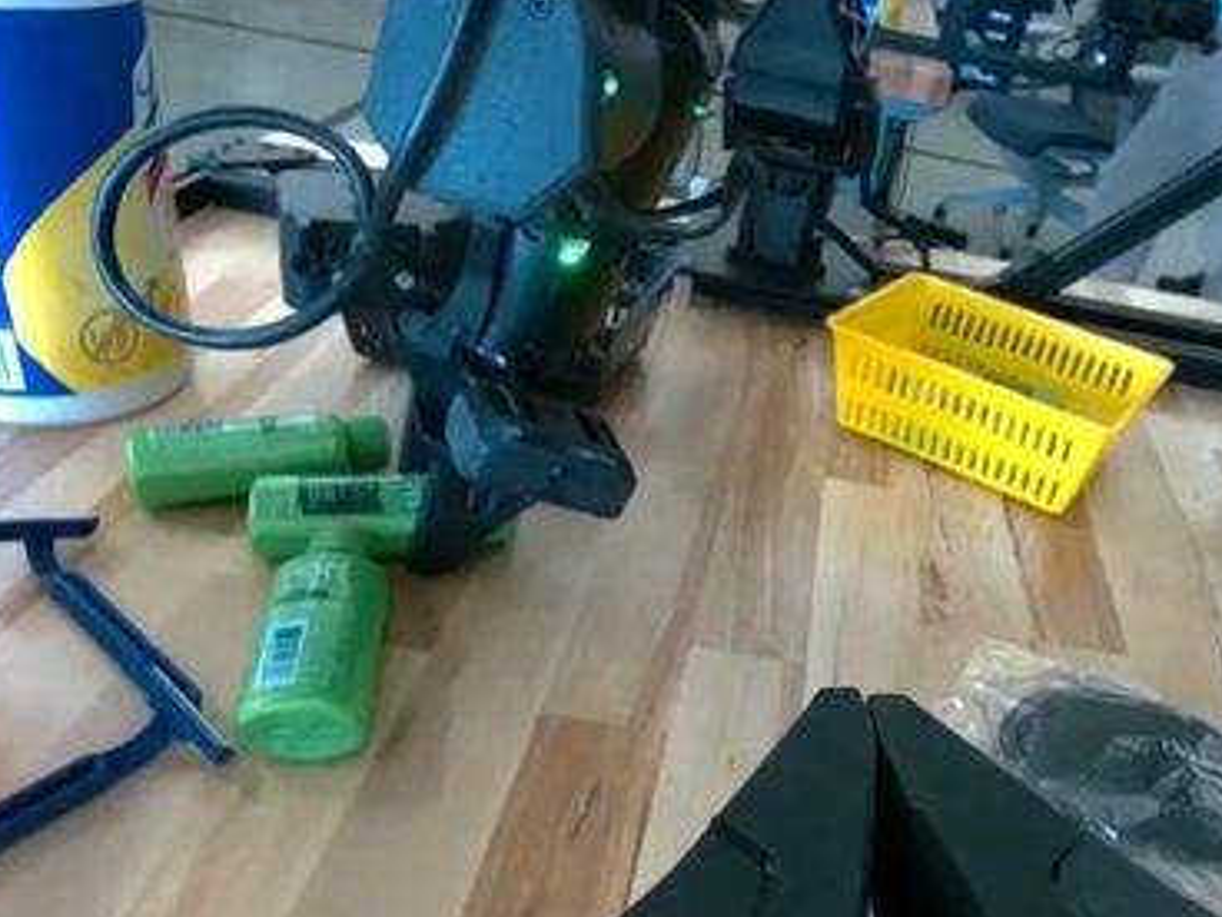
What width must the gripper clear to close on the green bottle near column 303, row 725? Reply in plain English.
It's about 36 mm across.
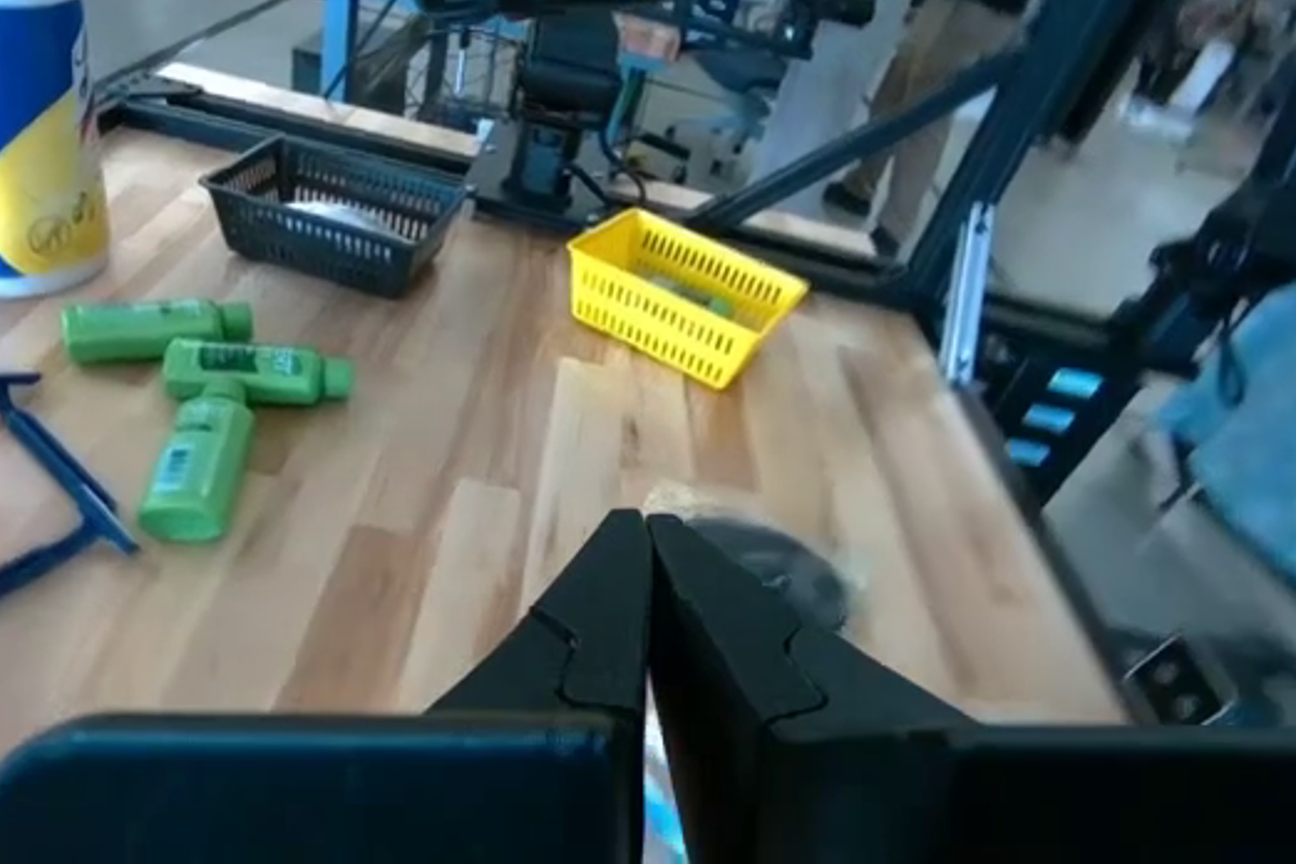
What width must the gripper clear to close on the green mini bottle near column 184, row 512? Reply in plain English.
It's about 36 mm across.
